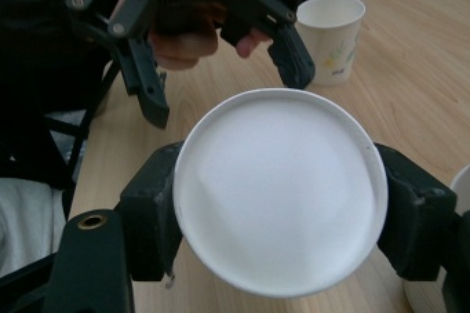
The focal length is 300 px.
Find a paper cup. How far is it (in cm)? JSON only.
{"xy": [280, 185], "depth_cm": 7.8}
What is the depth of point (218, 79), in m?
0.409
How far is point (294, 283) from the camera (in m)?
0.071
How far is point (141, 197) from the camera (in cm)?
6.7
